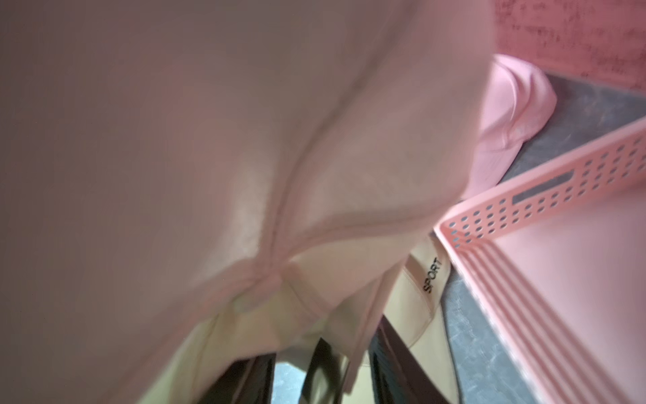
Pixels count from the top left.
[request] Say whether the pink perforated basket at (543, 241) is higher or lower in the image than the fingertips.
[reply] higher
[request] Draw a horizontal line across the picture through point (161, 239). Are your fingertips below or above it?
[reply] below
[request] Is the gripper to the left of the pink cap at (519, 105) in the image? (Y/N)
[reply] Y
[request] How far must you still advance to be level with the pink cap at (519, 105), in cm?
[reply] 29.7cm
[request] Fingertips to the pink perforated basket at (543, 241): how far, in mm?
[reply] 332mm
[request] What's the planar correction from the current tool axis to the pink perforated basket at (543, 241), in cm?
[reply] 27.5cm to the right / 8.2cm down
